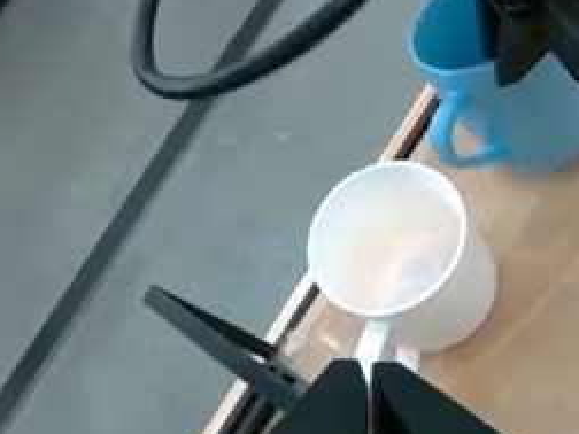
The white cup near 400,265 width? I'd say 7.9 centimetres.
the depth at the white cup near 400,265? Roughly 37.7 centimetres.
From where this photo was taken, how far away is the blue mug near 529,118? I'd estimate 39.7 centimetres.
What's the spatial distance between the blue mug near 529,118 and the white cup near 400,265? That's roughly 10.8 centimetres.
